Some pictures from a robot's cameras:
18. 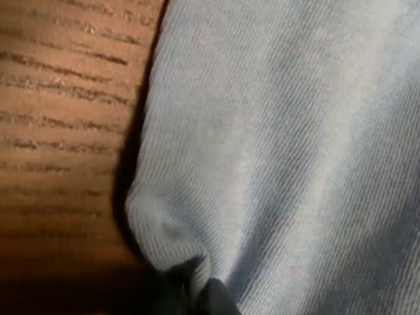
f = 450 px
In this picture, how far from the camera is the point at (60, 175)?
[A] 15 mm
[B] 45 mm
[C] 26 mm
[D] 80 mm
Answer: D
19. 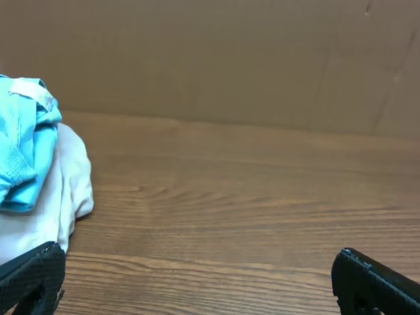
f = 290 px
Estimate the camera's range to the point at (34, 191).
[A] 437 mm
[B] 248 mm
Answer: B
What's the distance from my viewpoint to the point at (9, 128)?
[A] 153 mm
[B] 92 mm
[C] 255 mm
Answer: C
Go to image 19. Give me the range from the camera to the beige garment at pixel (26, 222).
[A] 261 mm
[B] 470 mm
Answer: A
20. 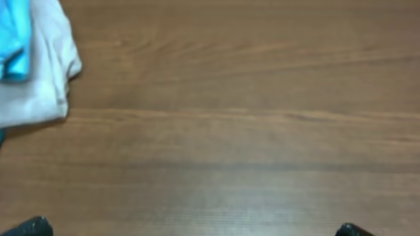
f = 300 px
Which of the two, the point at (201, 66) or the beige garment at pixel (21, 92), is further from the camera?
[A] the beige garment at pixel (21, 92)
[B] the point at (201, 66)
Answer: B
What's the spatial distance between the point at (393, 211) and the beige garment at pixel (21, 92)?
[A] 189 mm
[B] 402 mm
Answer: B
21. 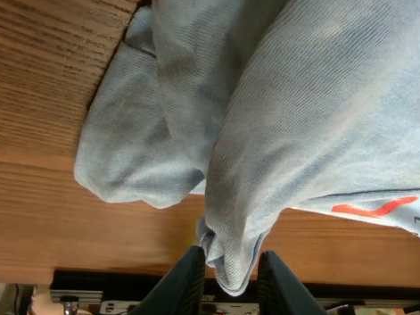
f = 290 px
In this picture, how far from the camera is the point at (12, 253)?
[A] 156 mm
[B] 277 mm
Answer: B
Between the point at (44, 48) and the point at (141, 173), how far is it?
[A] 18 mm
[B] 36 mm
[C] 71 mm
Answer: C
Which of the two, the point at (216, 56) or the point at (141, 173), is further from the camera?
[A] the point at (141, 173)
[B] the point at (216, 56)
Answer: A
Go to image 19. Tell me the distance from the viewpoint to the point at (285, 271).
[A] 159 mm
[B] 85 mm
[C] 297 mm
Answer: C
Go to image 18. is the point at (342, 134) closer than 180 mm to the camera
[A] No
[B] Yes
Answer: B
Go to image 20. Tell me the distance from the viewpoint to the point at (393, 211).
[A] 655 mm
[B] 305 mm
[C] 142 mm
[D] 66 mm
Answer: B
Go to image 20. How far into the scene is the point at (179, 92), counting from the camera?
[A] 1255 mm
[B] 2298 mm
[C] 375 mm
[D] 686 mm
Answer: C
